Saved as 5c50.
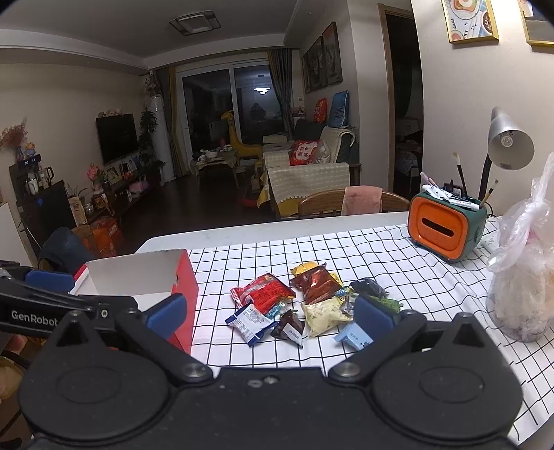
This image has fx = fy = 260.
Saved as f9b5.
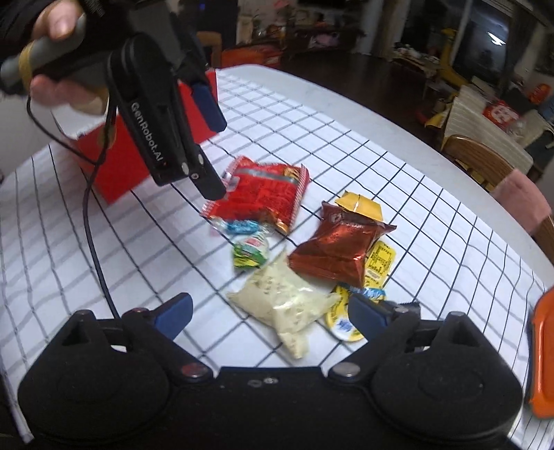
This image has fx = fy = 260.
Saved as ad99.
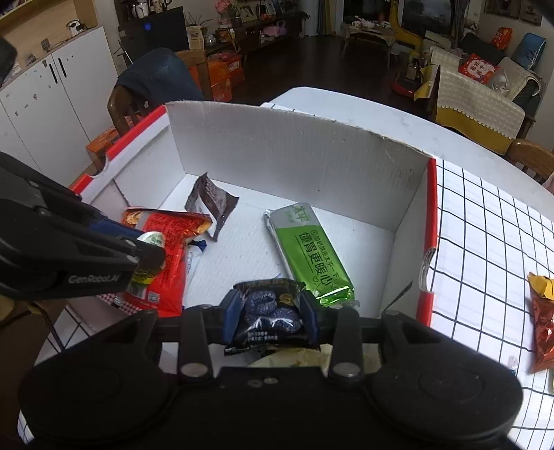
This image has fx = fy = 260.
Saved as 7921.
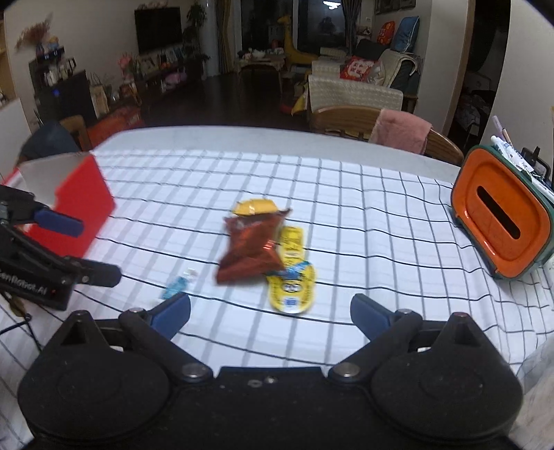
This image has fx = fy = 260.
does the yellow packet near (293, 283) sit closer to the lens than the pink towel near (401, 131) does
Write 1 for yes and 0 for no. 1
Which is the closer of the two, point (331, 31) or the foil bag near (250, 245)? The foil bag near (250, 245)
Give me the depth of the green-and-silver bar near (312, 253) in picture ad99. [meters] 0.23m
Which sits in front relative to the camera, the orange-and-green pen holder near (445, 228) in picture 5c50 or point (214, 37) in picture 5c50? The orange-and-green pen holder near (445, 228) in picture 5c50
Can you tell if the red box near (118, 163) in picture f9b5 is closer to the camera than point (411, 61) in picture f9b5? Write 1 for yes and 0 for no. 1
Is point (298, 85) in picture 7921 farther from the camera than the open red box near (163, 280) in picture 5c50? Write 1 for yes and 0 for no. 1
